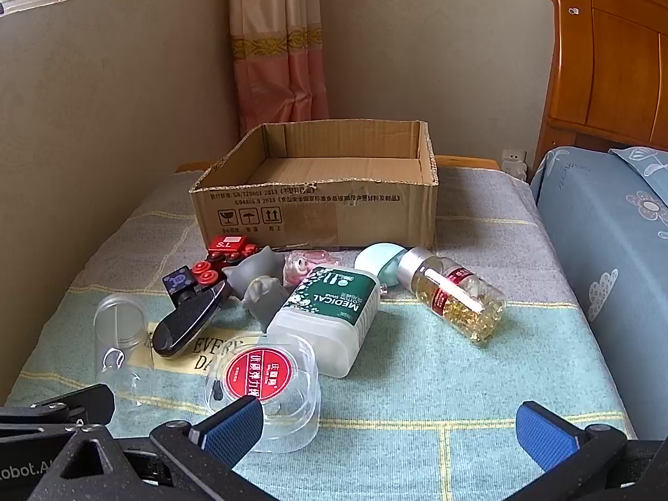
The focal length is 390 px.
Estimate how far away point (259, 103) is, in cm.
88.0
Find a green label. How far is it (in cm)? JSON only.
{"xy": [331, 292], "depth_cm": 29.6}
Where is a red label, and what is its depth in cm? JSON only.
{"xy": [261, 373], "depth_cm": 24.0}
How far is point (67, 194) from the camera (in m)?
0.390
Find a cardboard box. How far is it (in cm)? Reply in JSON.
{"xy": [326, 182], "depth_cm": 35.1}
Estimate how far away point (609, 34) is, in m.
0.823
